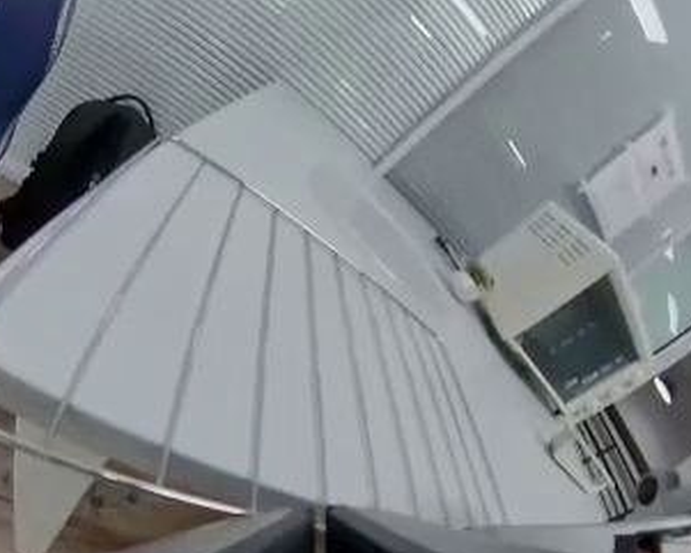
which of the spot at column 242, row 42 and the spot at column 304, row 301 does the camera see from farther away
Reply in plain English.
The spot at column 242, row 42 is further away.

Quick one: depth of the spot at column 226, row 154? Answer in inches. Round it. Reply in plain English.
Around 11 inches.

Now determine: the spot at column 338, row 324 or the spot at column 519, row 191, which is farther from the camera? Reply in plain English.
The spot at column 519, row 191 is the more distant one.

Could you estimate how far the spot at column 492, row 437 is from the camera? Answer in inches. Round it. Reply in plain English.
Somewhere near 13 inches.

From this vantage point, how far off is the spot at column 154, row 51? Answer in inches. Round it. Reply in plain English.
The depth is 31 inches.

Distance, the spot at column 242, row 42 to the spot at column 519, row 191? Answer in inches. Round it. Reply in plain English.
Around 37 inches, point to point.

